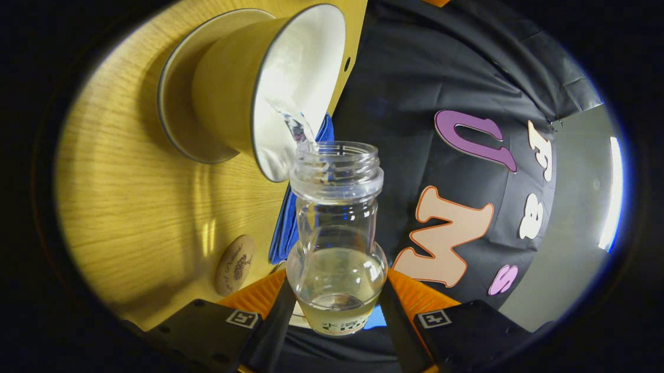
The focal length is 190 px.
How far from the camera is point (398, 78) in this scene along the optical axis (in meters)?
0.61

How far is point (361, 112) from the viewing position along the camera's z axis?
0.61 m

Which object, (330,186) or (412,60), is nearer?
(330,186)

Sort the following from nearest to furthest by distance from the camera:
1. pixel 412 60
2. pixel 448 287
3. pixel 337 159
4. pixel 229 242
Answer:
pixel 337 159 → pixel 229 242 → pixel 448 287 → pixel 412 60

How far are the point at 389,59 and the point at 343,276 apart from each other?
2.960 ft

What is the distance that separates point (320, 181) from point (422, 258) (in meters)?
0.57

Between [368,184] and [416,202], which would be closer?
[368,184]

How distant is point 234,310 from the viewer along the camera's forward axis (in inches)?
2.58

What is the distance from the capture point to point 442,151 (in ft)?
1.82

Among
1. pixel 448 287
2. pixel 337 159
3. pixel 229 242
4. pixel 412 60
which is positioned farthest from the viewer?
pixel 412 60

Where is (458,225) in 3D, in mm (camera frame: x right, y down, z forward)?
(413, 146, 510)

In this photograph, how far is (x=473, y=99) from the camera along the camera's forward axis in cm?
57.3

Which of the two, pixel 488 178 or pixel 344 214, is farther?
pixel 488 178

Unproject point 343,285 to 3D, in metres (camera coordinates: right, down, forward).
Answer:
(0.006, 0.064, 0.093)

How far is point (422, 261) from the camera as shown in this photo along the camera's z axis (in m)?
0.51

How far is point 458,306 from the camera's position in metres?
0.06

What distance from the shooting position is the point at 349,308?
91 millimetres

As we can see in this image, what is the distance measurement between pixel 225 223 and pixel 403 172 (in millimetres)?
515

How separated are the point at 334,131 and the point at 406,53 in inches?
23.49

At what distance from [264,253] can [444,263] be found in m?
0.55

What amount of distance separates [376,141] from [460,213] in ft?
1.29

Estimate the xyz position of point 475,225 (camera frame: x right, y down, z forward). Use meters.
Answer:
(0.494, 0.154, 0.503)

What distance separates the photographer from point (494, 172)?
520 mm
